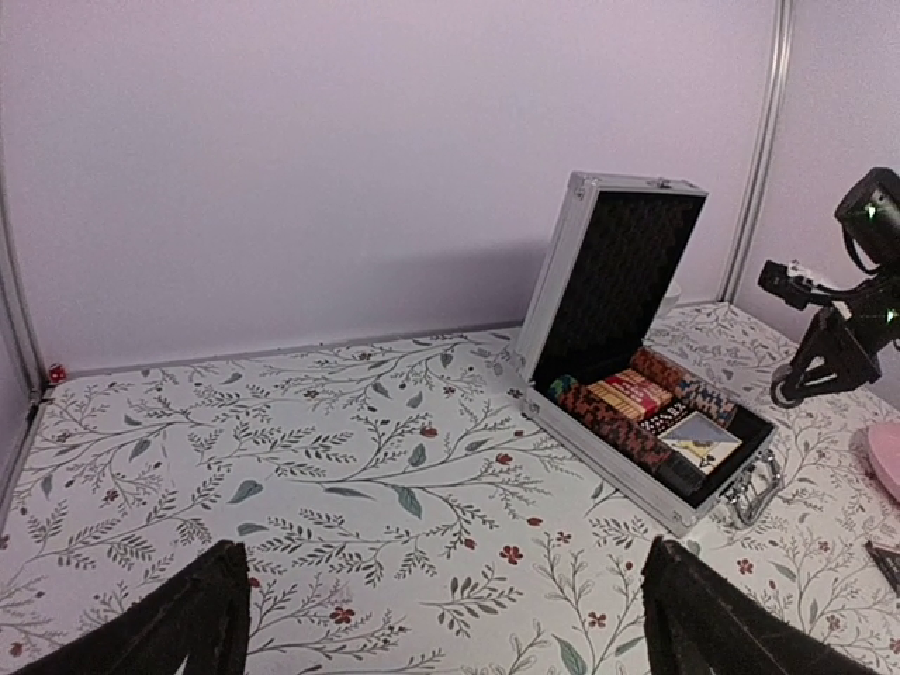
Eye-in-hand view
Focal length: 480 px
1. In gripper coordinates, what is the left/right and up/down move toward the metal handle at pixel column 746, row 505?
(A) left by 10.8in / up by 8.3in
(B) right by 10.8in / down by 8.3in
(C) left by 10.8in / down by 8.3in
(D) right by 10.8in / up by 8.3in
B
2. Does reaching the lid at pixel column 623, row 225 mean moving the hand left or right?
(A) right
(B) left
A
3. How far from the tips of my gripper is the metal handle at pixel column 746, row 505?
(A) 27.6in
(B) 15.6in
B
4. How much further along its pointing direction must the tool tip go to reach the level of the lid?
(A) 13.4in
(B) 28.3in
A
